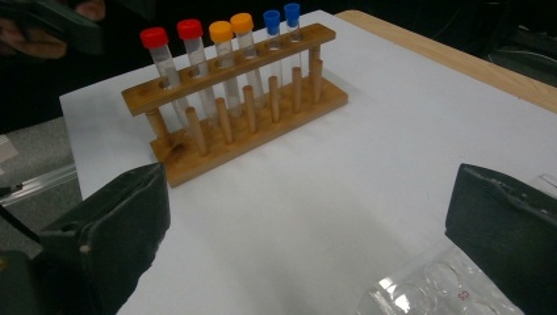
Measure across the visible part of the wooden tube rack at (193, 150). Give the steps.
Actual size ≈ 19.3 cm
Edge pixels: (156, 135), (319, 59)
Apparent size = √((319 − 156)² + (135 − 59)²) = 180 px
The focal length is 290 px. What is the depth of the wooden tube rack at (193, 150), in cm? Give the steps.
Distance = focal length × actual size / apparent size = 290 × 19.3 / 180 = 31.1 cm
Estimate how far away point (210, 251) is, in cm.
24.5
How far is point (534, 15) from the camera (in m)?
1.671
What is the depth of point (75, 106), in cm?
40.3
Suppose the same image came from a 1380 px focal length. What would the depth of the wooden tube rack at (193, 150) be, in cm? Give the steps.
Distance = focal length × actual size / apparent size = 1380 × 19.3 / 180 = 148.0 cm
